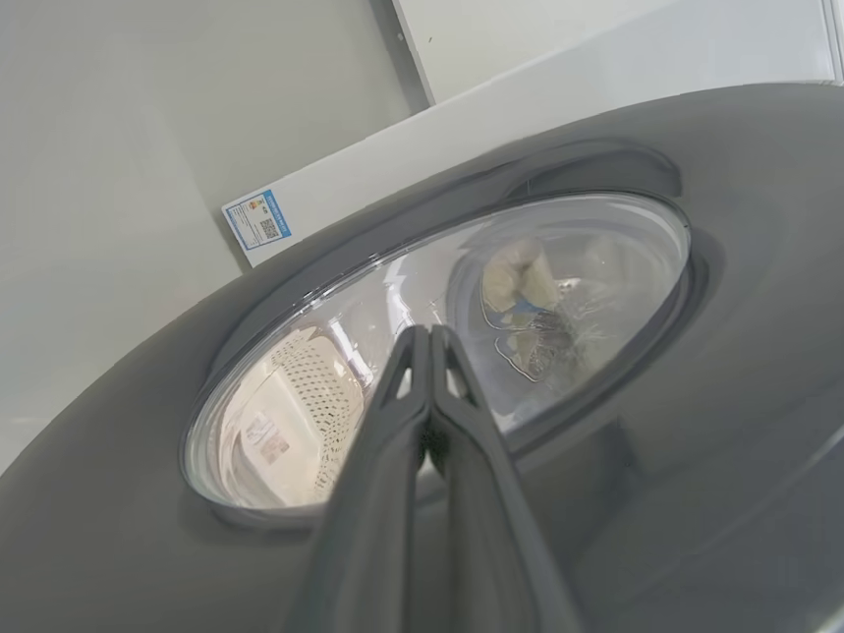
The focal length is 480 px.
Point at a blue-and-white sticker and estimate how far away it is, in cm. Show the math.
Pixel: (255, 218)
Endpoints: (247, 199), (267, 243)
Span in pixels = √((267 - 247)² + (243 - 199)²) = 48 px
Physical span ≈ 6.7 cm
Depth = focal length · physical span / span in pixels = 480 · 6.7 / 48 = 67.0 cm
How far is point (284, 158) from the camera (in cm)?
85.9
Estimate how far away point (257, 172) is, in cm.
80.5
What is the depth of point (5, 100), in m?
0.541
